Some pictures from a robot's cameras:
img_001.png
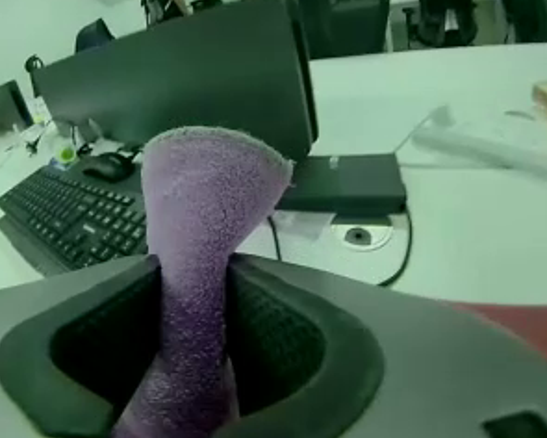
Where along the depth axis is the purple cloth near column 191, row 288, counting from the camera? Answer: From the lens, the purple cloth near column 191, row 288 is about 9.7 cm away.
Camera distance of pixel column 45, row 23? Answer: Pixel column 45, row 23 is at a depth of 233.0 cm.
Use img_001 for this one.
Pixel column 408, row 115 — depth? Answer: Looking through the camera, pixel column 408, row 115 is about 48.1 cm away.
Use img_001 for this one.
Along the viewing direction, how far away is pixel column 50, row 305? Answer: The camera is separated from pixel column 50, row 305 by 6.4 cm.
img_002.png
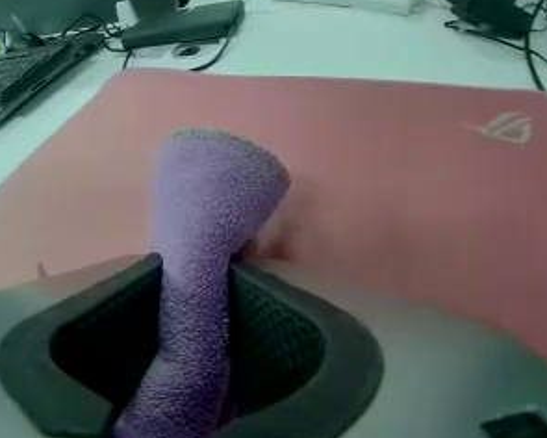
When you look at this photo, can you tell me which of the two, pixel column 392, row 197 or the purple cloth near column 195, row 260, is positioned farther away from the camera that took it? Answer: Seen from the camera, of pixel column 392, row 197 and the purple cloth near column 195, row 260 the further one is pixel column 392, row 197.
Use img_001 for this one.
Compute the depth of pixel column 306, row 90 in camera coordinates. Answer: From where the picture was taken, pixel column 306, row 90 is about 35.7 cm away.
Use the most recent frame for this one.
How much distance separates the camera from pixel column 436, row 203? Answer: The distance between the lens and pixel column 436, row 203 is 15.3 cm.
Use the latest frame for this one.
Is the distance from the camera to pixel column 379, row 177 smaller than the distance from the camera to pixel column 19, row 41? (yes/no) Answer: Yes.
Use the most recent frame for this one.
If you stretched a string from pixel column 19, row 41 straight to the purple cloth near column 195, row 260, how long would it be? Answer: A straight line from pixel column 19, row 41 to the purple cloth near column 195, row 260 would be 60.0 cm long.
